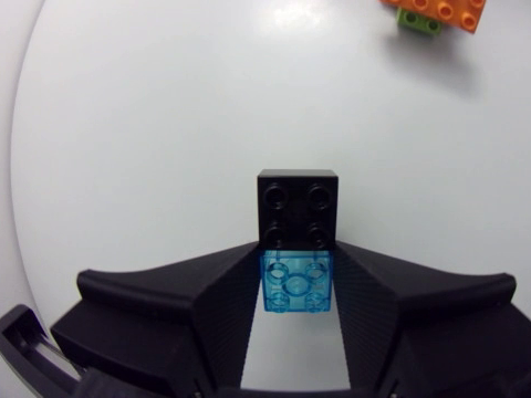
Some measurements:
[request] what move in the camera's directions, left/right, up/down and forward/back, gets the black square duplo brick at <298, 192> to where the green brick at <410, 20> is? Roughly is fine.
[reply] 74 millimeters to the right, 109 millimeters up, 21 millimeters forward.
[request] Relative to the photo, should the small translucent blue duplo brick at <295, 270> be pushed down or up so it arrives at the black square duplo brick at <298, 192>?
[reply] Up.
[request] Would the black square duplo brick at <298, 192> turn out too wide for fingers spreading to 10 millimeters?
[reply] Yes.
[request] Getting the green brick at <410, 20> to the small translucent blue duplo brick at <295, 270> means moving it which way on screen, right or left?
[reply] Left.
